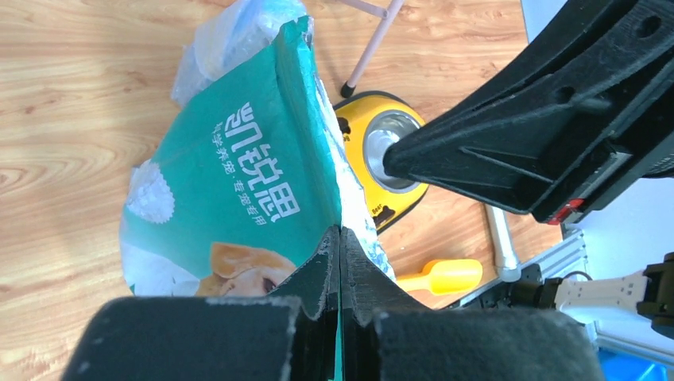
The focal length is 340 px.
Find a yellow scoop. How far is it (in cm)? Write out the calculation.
Position in the image: (450, 275)
Opposite edges: (439, 259), (440, 294)
Size in the image = √((440 - 439)² + (294 - 259)²) = 35 px
Real size ≈ 6.0 cm
Depth = focal length · real size / size in the image = 340 · 6.0 / 35 = 58.3 cm
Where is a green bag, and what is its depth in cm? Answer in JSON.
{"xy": [244, 186], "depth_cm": 17.3}
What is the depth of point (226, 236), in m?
0.192
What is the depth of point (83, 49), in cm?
39.2
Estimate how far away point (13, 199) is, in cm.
35.9
